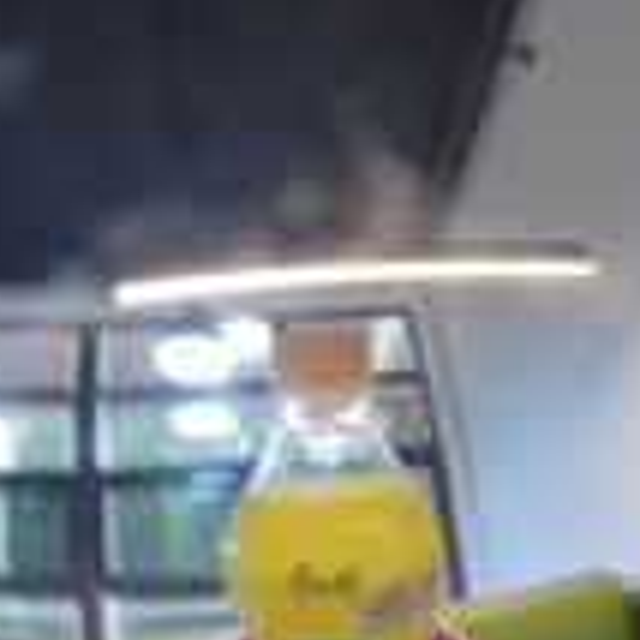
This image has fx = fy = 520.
Question: What is the Euclidean distance between point (475,104) and point (397,439) in centimeters? Round it.
Answer: 220

Question: Which is closest to the camera between point (397,439) and point (499,104)?
Answer: point (499,104)

Question: Need depth of point (475,439) from the camera. Give it in centimeters. Round it.
Answer: 310

Question: What is the distance between the camera and point (176,170) in centimeters? Round it.
Answer: 296

